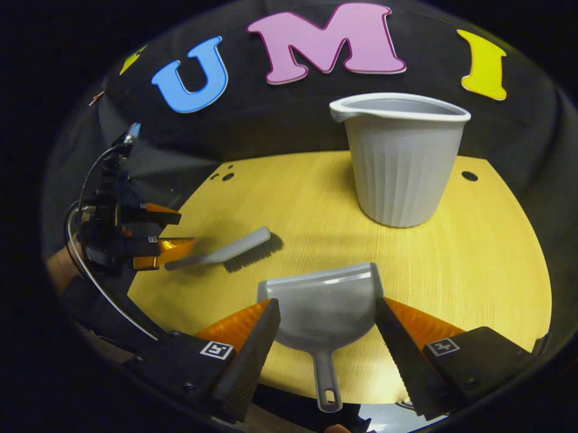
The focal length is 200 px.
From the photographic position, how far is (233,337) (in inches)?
3.43

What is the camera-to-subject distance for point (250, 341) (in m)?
0.085

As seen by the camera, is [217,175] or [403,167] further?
[217,175]

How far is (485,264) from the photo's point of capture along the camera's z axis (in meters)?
0.192

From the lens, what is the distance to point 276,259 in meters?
0.365

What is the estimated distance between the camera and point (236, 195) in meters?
0.588

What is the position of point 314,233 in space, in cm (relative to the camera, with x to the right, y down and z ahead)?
(5.1, 3.8, 38.6)

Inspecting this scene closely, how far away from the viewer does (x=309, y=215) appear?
427 millimetres

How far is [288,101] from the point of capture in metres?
0.475

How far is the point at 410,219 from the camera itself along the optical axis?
294 mm

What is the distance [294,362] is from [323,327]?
0.082 meters

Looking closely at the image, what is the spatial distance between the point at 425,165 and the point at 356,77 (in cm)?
36.3

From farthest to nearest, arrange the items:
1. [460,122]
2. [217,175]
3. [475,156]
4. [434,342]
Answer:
[217,175] > [475,156] > [460,122] > [434,342]

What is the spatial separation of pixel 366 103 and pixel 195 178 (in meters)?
0.810

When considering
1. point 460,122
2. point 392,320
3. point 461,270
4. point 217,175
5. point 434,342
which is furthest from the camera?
point 217,175

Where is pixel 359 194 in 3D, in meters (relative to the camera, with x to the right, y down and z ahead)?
(0.136, -0.049, 0.352)

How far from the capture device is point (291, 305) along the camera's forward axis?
27.7 cm

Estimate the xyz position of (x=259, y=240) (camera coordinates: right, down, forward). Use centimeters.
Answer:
(-5.4, 4.8, 33.6)

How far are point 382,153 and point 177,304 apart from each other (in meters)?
0.517

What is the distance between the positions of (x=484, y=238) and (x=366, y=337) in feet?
1.010

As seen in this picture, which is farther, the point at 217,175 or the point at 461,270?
the point at 217,175

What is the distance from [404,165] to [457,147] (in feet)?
0.320

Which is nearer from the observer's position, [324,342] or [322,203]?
[324,342]
